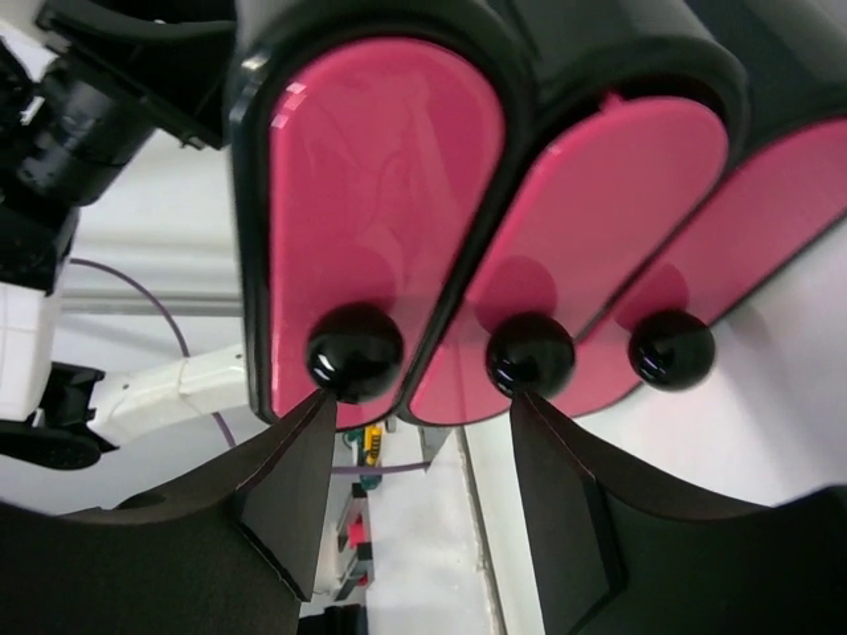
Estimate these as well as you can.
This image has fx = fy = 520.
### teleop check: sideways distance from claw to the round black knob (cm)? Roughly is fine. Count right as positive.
-2

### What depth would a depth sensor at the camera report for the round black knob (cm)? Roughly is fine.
15

